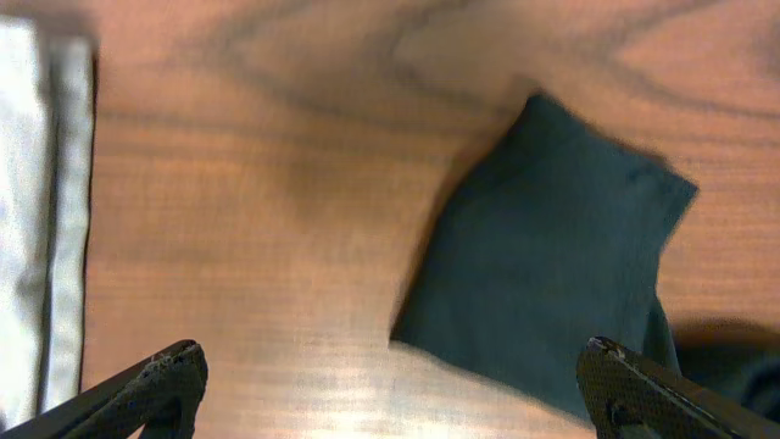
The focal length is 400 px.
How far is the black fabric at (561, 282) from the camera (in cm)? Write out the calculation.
Physical size ~ 13.2 cm
Opposite edges: (518, 388), (617, 148)
Size in pixels = sqrt((617 - 518)**2 + (388 - 148)**2) = 260 px
Depth = focal length * physical size / size in pixels = 400 * 13.2 / 260 = 20.3 cm
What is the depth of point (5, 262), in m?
0.180
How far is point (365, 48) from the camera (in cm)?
20.5
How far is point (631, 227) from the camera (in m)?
0.200
